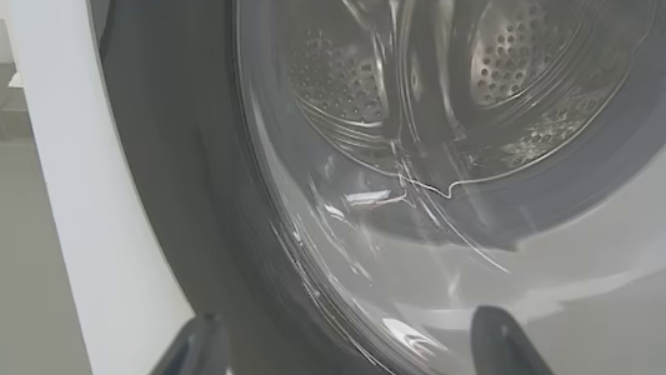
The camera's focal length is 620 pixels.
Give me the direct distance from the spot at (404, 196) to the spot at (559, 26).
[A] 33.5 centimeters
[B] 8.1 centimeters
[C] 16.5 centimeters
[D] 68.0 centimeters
C
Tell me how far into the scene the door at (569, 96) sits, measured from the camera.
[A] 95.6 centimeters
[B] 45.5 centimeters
B
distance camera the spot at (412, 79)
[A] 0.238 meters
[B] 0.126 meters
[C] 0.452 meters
C
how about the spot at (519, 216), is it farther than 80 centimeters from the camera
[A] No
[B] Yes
A
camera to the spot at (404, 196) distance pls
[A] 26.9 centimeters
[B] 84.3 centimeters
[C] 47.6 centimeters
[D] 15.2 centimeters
C
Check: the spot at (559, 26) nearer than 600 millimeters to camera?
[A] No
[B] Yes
B
